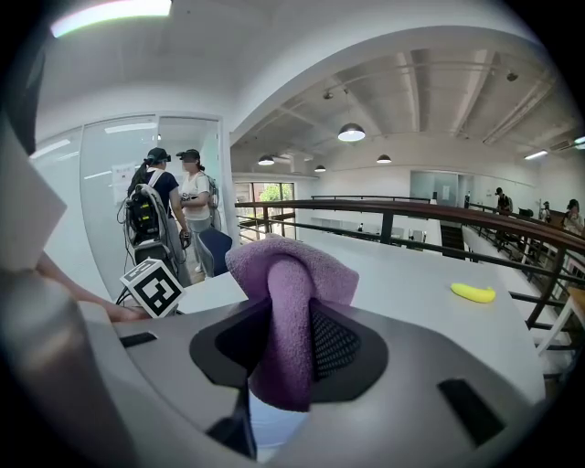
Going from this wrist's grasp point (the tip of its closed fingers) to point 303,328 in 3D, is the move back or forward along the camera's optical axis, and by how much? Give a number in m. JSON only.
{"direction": "back", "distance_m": 0.019}

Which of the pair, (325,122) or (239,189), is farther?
(239,189)

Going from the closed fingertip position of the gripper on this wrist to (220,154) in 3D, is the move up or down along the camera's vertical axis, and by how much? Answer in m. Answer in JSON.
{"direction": "up", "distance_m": 1.300}

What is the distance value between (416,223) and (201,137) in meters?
7.011

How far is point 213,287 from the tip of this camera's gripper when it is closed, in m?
0.447

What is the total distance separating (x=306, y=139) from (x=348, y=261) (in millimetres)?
6038

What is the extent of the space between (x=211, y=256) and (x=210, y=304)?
688 millimetres

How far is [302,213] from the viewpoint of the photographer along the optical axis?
321.11 inches

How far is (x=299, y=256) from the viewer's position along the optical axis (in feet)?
0.350

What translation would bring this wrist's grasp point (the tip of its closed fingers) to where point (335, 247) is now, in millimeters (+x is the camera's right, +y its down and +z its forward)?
(244, 28, 629)

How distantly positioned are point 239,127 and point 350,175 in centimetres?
563.8

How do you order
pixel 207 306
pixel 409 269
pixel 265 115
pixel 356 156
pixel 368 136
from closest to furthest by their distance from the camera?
pixel 207 306 → pixel 409 269 → pixel 265 115 → pixel 368 136 → pixel 356 156

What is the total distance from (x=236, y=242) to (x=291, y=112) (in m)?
3.834

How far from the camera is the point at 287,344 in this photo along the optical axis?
3.29 inches

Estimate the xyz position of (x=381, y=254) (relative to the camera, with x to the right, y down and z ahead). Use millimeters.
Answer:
(432, 108, 600)

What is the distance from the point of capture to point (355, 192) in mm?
6093

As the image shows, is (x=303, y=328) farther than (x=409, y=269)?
No

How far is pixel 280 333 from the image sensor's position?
87 mm

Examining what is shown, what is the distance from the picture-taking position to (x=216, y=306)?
347 mm

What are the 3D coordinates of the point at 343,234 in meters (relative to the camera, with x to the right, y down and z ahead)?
(0.388, 0.015, 1.026)

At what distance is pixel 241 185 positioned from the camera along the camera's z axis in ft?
17.697

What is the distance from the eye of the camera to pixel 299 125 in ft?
13.323

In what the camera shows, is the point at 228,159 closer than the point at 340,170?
Yes

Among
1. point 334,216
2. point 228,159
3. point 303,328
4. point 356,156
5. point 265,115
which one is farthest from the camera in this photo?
point 334,216

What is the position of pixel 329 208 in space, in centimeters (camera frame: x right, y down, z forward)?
(29.2, -18.7, 106.7)

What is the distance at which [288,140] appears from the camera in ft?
16.686

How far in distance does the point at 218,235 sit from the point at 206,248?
290 millimetres
